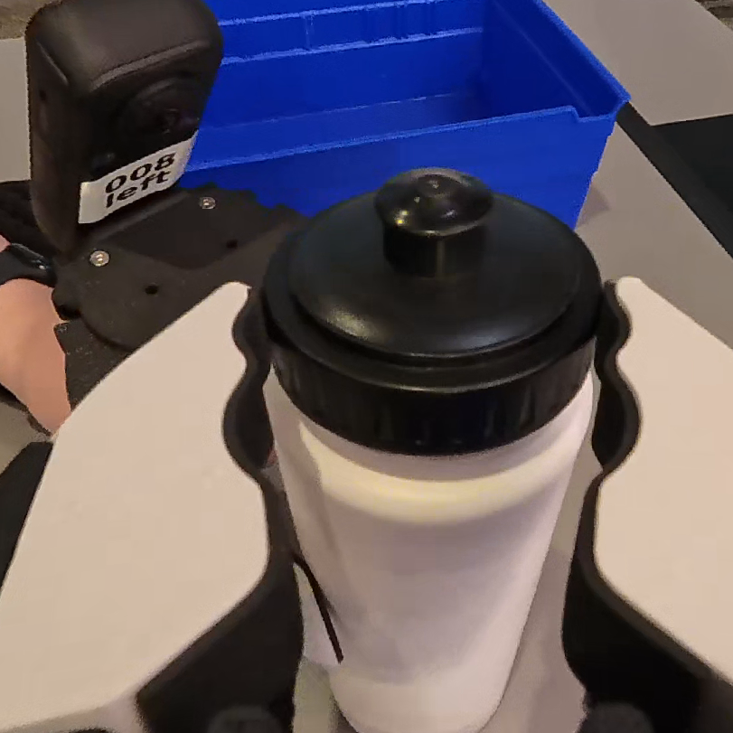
Of the surface at column 606, row 47 and the surface at column 2, row 23, the more distant from the viewpoint is the surface at column 2, row 23.
The z-distance from the camera to the surface at column 577, row 575 is 7 cm.
Of the surface at column 547, row 347 and the surface at column 324, row 628, the more remote from the camera is the surface at column 324, row 628.
The surface at column 359, row 587 lies at roughly 17 cm from the camera.
